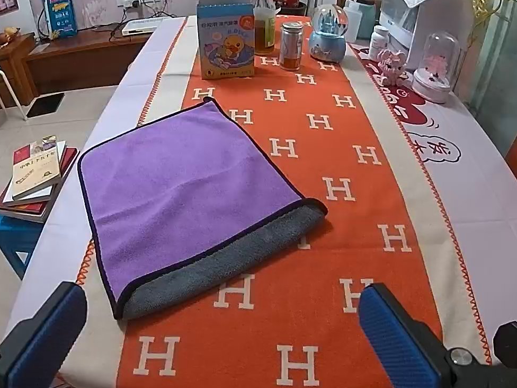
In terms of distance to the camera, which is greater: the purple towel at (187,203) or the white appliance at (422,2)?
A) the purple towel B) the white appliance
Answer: B)
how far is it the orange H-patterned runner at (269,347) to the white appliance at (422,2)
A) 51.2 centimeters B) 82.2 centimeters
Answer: B)
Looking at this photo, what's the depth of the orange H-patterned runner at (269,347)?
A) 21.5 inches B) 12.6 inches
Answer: B)
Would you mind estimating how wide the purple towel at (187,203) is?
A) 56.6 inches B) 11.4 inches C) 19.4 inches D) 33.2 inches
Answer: B)
